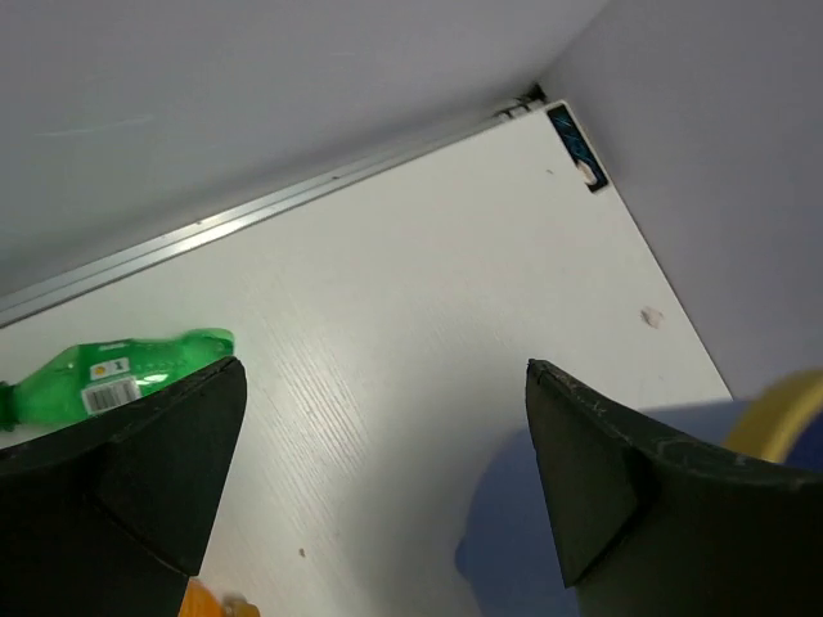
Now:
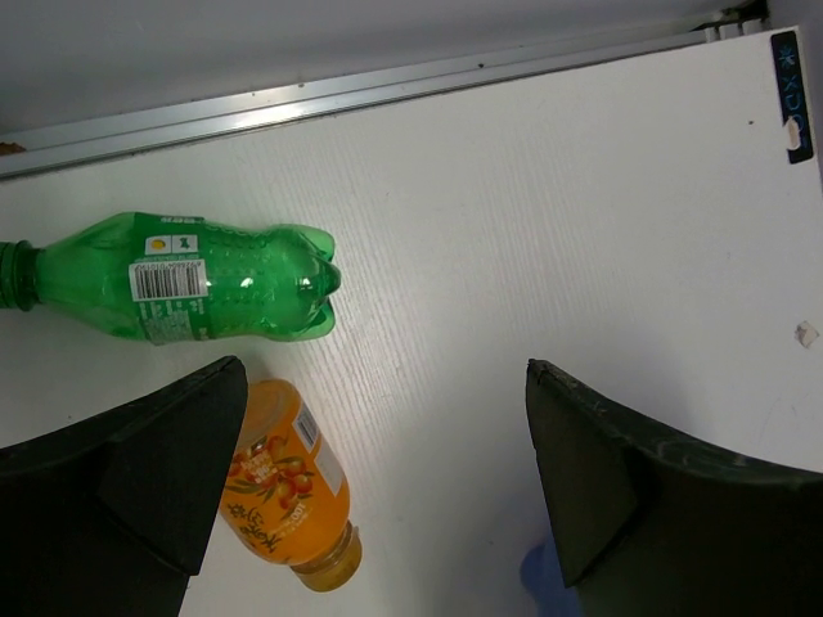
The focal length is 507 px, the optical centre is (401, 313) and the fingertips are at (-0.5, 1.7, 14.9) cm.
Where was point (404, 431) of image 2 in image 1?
[324, 461]
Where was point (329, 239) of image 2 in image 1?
[228, 334]
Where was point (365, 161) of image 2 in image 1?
[254, 264]
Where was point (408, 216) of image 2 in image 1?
[293, 296]
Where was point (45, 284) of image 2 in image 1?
[22, 409]
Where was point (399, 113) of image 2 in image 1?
[277, 223]
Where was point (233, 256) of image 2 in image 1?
[153, 360]
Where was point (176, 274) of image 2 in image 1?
[116, 390]
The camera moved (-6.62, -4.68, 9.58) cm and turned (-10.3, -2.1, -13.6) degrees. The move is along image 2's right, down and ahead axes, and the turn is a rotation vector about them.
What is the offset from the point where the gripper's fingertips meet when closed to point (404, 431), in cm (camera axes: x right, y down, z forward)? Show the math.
Same point in image 1: (324, 461)
Lens distortion: small
Without the rotation = (324, 461) rotated by (10.3, 2.1, 13.6) degrees = (324, 347)
Disparity in y = 347 - 431 = -84 px
Pixels from centre = 347 - 313 = 34 px
Depth = (focal length * move down - pixels from centre * move ahead) / disparity = (507 * (-4.68) - 34 * 9.58) / (-84) = (-2372.76 - 325.72) / (-84) = -2698.48 / (-84) = 32.1 cm
Right of the camera = (x - centre x) * depth / focal length = (404 - 401) * 32.1 / 507 = 0.2 cm
Down from the camera = (y - centre y) * depth / focal length = (431 - 313) * 32.1 / 507 = 7.5 cm
Offset = (right, down, depth) - fingertips = (0.2, 7.5, 32.1) - (-0.5, 1.7, 14.9) = (0.7, 5.8, 17.2) cm
Between the fingers? no
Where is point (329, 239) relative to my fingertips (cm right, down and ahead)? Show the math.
Same point in image 1: (228, 334)
Lens distortion: small
Without the rotation = (228, 334) rotated by (10.3, 2.1, 13.6) degrees = (257, 204)
Disparity in x = 257 - 329 = -72 px
Pixels from centre = 257 - 401 = -144 px
Depth = (focal length * move right - pixels from centre * move ahead) / disparity = (507 * (-6.62) - (-144) * 9.58) / (-72) = (-3356.34 - (-1379.52)) / (-72) = -1976.82 / (-72) = 27.5 cm
Right of the camera = (x - centre x) * depth / focal length = (329 - 401) * 27.5 / 507 = -3.9 cm
Down from the camera = (y - centre y) * depth / focal length = (239 - 313) * 27.5 / 507 = -4.0 cm
Offset = (right, down, depth) - fingertips = (-3.9, -4.0, 27.5) - (-0.5, 1.7, 14.9) = (-3.4, -5.7, 12.6) cm
Between the fingers? no
